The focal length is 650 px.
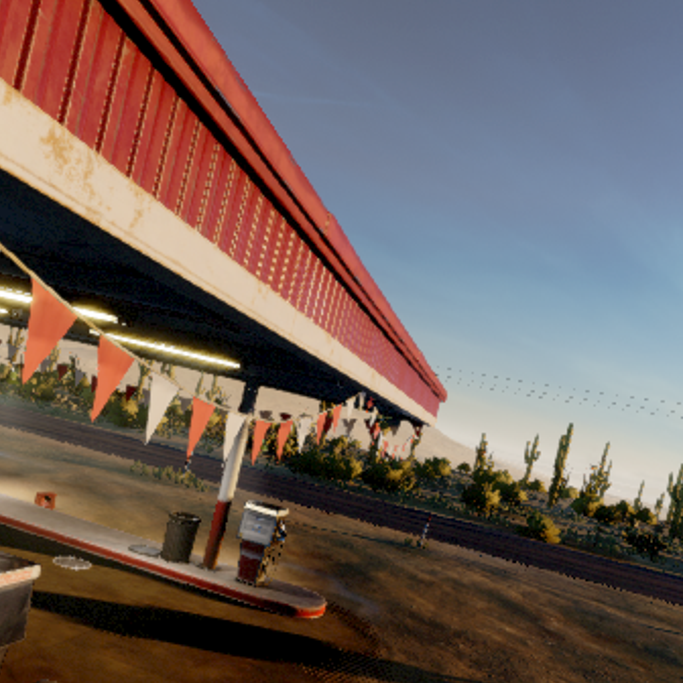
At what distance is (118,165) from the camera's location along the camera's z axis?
230 centimetres

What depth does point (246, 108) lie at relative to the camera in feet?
9.47

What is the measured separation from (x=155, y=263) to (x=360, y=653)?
926 cm

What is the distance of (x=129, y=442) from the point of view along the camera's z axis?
3113 centimetres

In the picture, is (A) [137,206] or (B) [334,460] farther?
(B) [334,460]

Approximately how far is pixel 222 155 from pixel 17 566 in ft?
13.8

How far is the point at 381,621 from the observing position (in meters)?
12.0

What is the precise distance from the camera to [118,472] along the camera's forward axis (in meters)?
21.4

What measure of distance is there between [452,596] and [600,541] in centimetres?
2213

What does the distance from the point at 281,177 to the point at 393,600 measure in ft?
39.6

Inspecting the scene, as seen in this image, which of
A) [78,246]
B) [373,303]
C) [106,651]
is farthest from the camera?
[106,651]

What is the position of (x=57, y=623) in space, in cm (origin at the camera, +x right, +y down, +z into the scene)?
(-390, 387, 835)

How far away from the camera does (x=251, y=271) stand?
3463mm

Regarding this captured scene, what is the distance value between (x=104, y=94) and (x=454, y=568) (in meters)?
17.6

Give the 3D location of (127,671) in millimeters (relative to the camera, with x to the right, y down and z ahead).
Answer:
(-2653, 4078, 7409)

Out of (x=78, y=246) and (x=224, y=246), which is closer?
(x=224, y=246)

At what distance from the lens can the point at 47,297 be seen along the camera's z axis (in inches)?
100

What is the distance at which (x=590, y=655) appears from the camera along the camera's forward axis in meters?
12.5

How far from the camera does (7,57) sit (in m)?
1.80

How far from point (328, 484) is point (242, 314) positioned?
2942cm

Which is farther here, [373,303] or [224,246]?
[373,303]

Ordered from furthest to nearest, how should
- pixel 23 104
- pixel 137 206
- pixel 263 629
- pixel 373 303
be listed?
pixel 263 629
pixel 373 303
pixel 137 206
pixel 23 104

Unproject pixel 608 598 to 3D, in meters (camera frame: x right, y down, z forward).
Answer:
(7.92, 7.64, 18.23)
